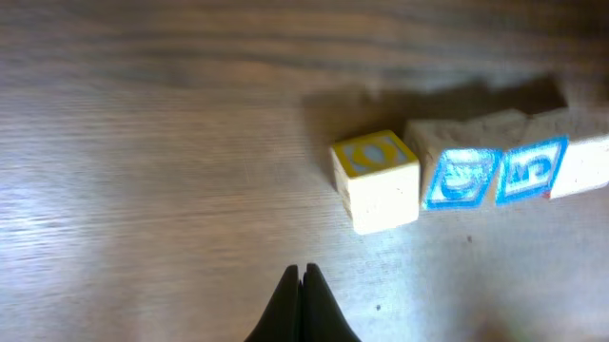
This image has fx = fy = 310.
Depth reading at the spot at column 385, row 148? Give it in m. 0.133
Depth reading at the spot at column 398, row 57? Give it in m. 0.129
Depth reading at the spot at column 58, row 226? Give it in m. 0.143
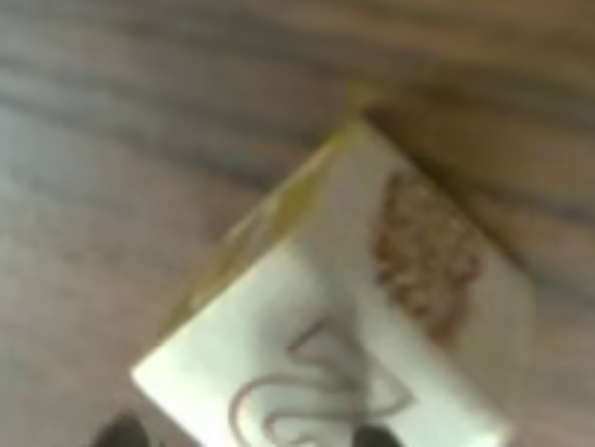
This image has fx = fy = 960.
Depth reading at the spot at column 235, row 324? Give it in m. 0.099
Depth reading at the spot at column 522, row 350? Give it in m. 0.114
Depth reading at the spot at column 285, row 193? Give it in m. 0.116
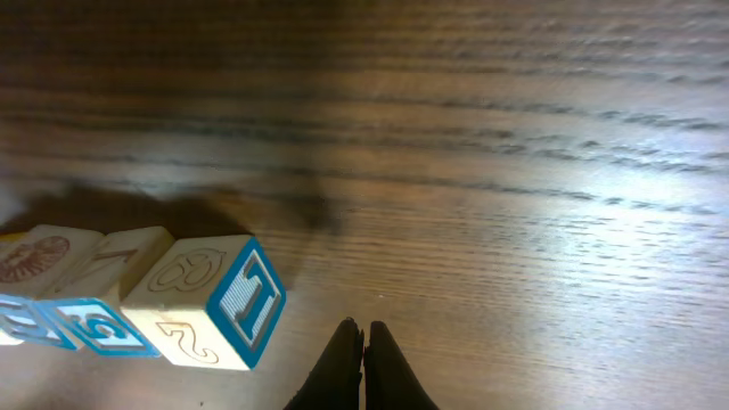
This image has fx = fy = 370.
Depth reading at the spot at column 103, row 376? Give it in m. 0.229
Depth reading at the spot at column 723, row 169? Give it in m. 0.075
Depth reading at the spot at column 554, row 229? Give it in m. 0.092
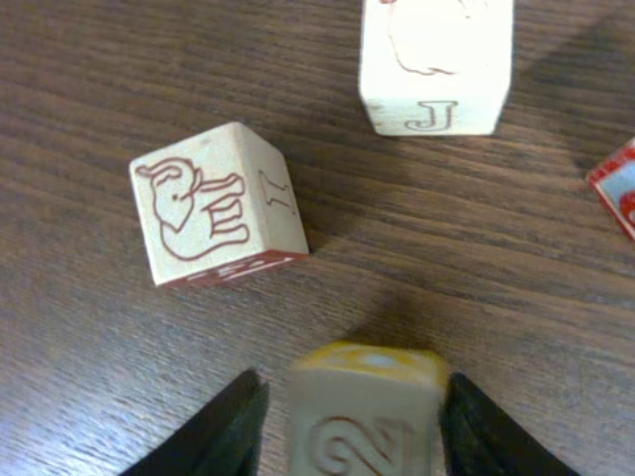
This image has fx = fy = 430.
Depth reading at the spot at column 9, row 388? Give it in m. 0.148
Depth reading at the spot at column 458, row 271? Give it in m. 0.112
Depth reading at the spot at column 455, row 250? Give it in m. 0.113
